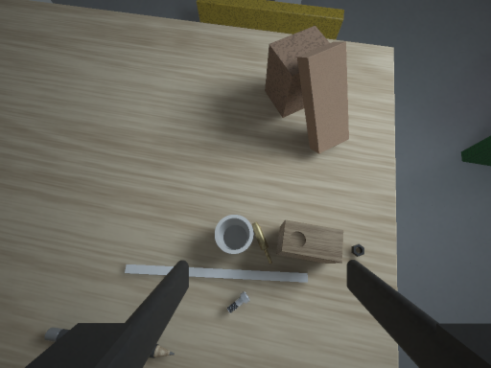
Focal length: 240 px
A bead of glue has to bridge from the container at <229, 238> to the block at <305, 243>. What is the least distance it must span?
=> 31 mm
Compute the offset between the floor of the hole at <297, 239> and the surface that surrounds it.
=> 4 mm
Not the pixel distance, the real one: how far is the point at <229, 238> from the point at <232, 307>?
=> 77 mm
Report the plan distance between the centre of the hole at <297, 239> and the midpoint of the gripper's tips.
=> 52 mm
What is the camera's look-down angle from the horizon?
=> 71°
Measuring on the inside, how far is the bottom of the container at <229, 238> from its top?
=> 31 mm
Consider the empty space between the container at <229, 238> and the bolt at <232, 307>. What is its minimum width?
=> 43 mm
